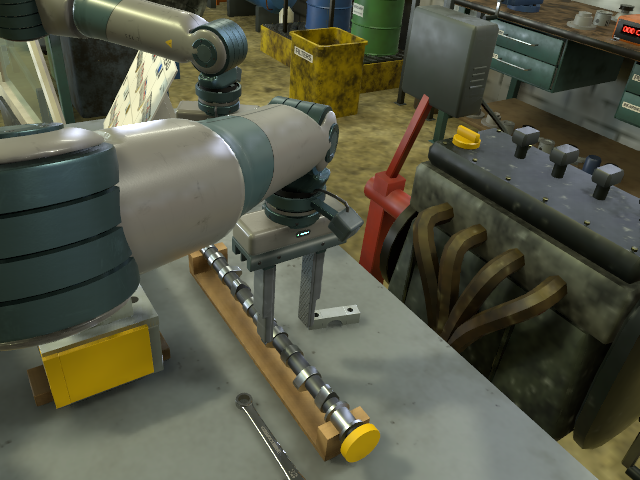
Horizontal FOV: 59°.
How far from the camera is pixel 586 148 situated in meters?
3.177

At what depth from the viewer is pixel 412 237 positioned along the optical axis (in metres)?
1.234

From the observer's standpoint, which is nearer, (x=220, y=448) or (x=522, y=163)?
(x=220, y=448)

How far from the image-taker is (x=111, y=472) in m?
0.625

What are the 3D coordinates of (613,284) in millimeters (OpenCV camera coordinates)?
(456, 69, 874)

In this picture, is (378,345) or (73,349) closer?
(73,349)

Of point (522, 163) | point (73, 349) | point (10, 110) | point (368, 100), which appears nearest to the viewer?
point (73, 349)

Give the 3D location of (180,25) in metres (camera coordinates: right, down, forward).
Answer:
(-0.199, -0.306, 0.803)

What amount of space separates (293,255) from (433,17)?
84.2cm

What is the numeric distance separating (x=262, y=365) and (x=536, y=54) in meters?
2.661

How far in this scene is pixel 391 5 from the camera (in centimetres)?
422.0

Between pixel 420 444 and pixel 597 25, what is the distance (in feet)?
9.187

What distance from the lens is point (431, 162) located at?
117.3 centimetres

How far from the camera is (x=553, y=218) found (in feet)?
3.115

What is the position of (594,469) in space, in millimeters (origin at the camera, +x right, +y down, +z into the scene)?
(828, 692, 1698)

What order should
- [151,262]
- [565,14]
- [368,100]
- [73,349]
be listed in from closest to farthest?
1. [151,262]
2. [73,349]
3. [565,14]
4. [368,100]

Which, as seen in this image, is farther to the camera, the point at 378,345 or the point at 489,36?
the point at 489,36

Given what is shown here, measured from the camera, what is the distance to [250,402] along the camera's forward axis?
0.708m

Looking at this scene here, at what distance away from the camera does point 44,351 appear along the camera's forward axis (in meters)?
0.615

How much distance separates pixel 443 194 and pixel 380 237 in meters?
0.405

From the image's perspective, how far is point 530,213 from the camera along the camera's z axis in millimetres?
984

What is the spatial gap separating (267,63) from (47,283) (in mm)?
4812

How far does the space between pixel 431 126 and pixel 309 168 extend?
3.517 m
